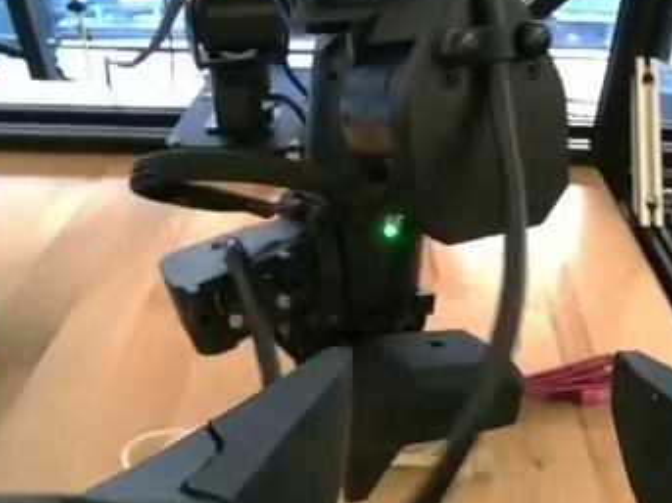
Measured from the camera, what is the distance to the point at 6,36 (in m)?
3.043

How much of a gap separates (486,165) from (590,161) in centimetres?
47.1

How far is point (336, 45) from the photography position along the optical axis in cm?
24.5

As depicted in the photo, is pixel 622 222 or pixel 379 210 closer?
pixel 379 210

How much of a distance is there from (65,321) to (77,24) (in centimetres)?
219.1

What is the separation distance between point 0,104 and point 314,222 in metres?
0.587

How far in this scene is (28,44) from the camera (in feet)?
7.099

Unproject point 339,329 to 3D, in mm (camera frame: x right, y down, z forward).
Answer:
(3, 32, 261)

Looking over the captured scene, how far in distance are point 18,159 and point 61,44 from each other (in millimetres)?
1972

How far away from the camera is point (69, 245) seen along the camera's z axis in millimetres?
528

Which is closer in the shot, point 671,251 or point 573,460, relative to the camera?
point 573,460

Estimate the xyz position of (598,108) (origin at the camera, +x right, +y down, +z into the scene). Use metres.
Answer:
(0.258, -0.141, 0.596)

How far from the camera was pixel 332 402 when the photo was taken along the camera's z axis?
0.295ft

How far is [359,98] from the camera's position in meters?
0.227

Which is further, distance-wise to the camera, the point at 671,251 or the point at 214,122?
the point at 214,122

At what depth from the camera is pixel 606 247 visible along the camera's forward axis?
0.508 m

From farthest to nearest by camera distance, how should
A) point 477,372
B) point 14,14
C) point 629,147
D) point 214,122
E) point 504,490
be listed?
1. point 14,14
2. point 214,122
3. point 629,147
4. point 504,490
5. point 477,372

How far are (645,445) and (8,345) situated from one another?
17.04 inches

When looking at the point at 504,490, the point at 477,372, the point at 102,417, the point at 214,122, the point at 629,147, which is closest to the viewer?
the point at 477,372

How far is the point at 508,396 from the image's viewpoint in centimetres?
22.5

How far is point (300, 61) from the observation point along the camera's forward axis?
0.640m

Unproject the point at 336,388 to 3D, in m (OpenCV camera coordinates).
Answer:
(0.000, 0.020, 0.092)

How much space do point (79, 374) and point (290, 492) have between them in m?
0.372
